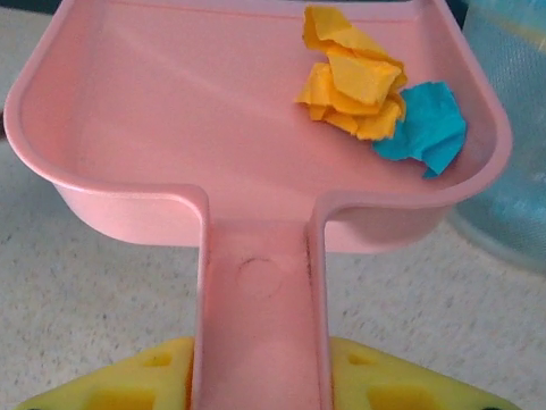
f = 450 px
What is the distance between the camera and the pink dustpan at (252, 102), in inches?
About 6.3 inches.
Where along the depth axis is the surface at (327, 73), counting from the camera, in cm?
15.6 centimetres, roughly.
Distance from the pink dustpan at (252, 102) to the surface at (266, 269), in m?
Roughly 0.082 metres.
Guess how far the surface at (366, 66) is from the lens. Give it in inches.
About 5.9 inches from the camera.
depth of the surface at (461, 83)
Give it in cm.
14.5 centimetres, roughly.
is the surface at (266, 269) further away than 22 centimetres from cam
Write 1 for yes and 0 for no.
0
